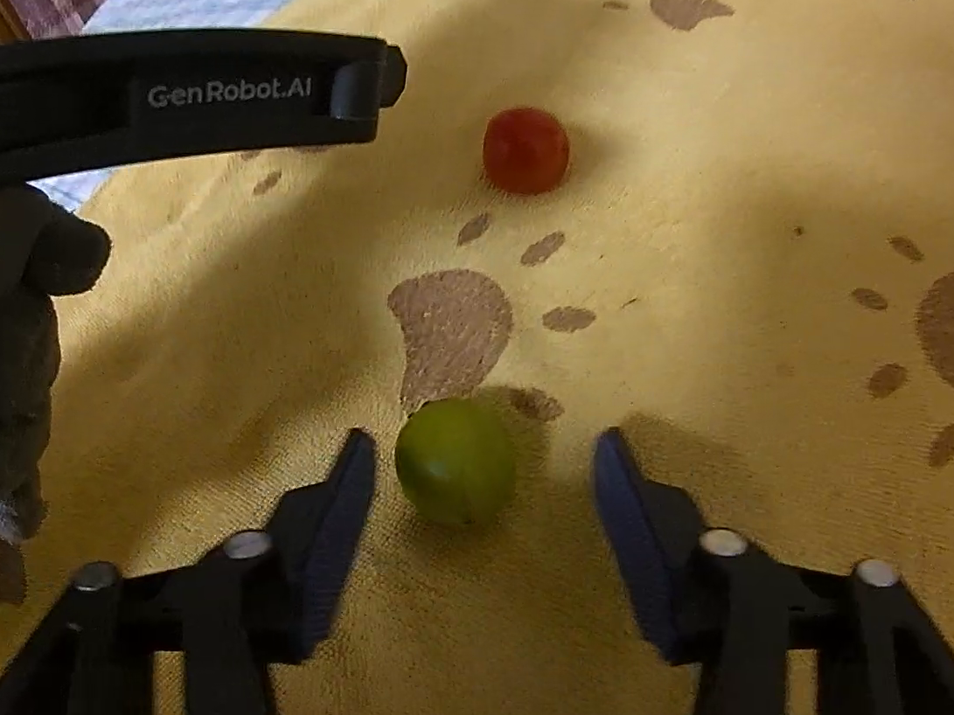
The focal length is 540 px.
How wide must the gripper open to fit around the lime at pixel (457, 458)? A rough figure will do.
3 cm.
